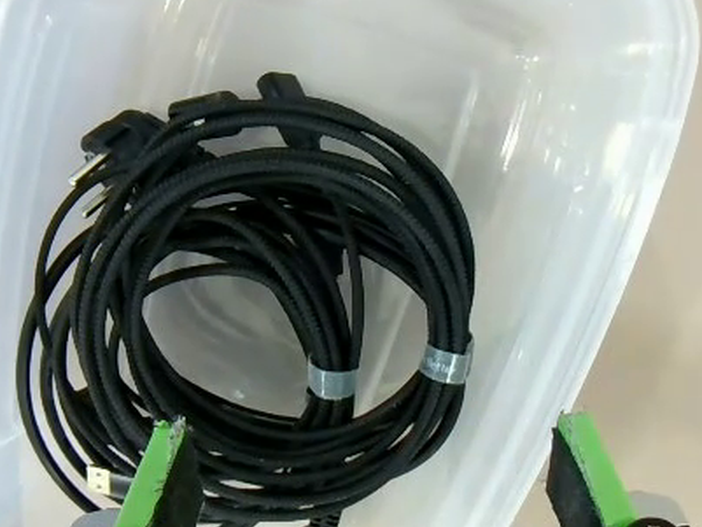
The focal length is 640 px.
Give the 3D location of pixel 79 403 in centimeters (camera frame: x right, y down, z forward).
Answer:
(-12.1, 6.2, 26.1)

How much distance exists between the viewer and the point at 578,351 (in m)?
0.168

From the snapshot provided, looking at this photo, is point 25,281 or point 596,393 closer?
point 25,281

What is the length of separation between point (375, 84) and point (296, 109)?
0.180ft

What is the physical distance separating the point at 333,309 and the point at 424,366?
0.040 metres

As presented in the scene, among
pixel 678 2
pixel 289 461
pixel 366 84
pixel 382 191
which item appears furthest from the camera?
pixel 366 84

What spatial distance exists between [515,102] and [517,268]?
0.243ft

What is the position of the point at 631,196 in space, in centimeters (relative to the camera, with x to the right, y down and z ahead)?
(7.4, -1.8, 15.7)

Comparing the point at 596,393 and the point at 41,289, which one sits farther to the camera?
the point at 596,393

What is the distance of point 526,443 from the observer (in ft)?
0.591

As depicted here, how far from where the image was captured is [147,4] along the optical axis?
0.245 meters

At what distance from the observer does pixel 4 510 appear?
0.256 m

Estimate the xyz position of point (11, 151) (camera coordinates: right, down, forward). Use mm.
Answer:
(-124, -41, 207)

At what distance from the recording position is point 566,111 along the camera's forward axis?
0.229 meters

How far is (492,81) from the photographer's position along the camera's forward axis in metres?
0.252

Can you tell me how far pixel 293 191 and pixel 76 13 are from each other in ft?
0.354

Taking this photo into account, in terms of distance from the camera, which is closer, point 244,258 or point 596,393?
point 244,258

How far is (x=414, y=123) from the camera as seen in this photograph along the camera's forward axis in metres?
0.261

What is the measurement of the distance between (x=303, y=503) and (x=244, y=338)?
84mm

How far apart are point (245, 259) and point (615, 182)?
0.138 metres

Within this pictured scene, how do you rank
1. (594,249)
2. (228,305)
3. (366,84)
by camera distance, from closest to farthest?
1. (594,249)
2. (366,84)
3. (228,305)

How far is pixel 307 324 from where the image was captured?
0.226 meters

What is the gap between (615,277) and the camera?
0.161m
